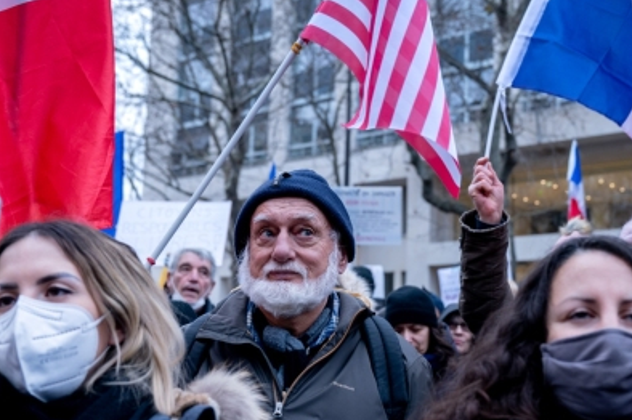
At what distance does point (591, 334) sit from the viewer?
1.97 meters

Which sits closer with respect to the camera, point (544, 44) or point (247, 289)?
point (247, 289)

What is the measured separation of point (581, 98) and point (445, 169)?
803 mm

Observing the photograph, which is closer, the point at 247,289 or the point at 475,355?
the point at 475,355

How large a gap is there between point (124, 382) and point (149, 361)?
12cm

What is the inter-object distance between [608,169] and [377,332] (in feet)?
67.5

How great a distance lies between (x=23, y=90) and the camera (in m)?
3.45

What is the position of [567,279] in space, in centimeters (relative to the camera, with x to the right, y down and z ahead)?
(66, 18, 216)

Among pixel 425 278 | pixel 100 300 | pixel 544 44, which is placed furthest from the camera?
pixel 425 278

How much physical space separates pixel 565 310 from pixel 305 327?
1.24m

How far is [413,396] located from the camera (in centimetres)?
290

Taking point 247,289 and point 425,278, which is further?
point 425,278

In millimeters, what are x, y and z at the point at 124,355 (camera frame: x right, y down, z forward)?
(-489, 371, 2138)

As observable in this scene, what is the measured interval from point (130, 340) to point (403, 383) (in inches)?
43.2

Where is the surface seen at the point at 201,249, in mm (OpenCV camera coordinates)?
(-1067, 368, 7795)

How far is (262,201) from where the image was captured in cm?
334

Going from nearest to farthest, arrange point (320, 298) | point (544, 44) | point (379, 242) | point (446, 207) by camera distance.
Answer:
point (320, 298) < point (544, 44) < point (379, 242) < point (446, 207)

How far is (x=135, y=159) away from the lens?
1927cm

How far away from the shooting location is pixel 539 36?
165 inches

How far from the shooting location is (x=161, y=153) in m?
20.1

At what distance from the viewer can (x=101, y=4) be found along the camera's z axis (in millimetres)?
3600

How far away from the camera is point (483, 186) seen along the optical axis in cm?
323

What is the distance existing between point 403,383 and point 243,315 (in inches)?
26.2
